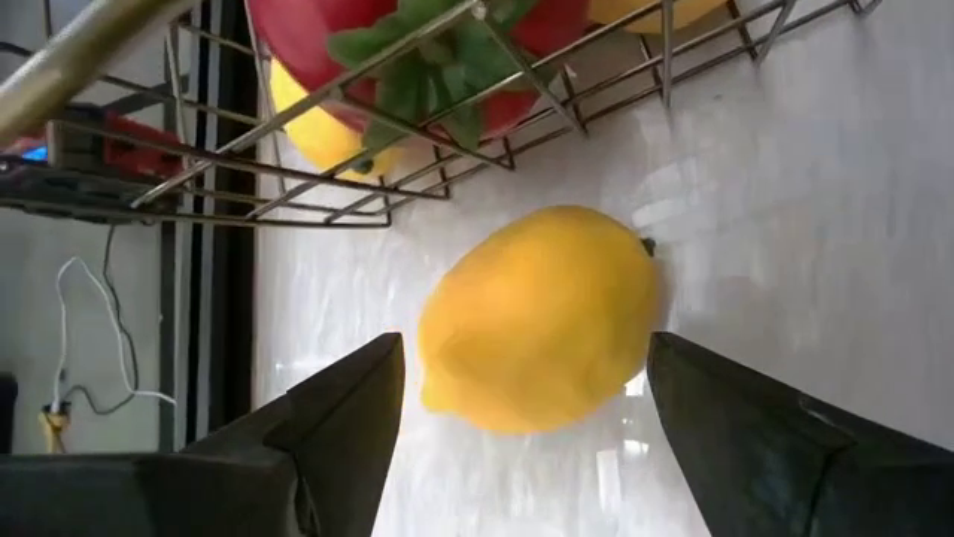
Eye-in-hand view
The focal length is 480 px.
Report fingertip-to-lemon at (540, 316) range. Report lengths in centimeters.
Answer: Roughly 1.0 cm.
